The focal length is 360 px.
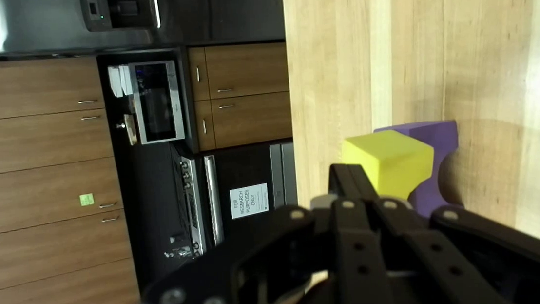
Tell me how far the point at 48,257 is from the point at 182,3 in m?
1.959

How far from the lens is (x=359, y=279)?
3.22 inches

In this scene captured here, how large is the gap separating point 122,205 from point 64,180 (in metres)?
0.416

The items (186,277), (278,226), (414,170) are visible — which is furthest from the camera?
(414,170)

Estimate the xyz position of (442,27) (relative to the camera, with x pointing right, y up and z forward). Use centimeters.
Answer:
(11.1, 8.0, 22.5)

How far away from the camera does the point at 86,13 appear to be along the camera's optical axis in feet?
6.334

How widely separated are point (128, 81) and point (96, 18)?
61.6 cm

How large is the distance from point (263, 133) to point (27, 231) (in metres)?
1.726

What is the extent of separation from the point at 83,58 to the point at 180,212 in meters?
1.345

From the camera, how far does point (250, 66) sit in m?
2.491

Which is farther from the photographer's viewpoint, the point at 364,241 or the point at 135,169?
the point at 135,169

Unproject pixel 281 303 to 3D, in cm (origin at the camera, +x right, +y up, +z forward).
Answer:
(0.4, -4.8, 11.2)

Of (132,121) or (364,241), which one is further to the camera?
(132,121)

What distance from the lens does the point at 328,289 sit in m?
0.088

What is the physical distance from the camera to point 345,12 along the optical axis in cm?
32.4

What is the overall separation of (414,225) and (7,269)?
120.86 inches

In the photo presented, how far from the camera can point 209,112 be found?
245.1 centimetres

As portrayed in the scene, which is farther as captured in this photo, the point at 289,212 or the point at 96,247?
the point at 96,247

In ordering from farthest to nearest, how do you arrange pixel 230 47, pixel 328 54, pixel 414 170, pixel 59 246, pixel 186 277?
pixel 59 246, pixel 230 47, pixel 328 54, pixel 414 170, pixel 186 277

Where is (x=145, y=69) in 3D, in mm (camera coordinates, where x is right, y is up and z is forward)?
(-862, 573, 2519)

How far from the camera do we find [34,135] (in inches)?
93.35

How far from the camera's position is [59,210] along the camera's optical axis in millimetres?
2532

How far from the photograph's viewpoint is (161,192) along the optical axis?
2907 mm
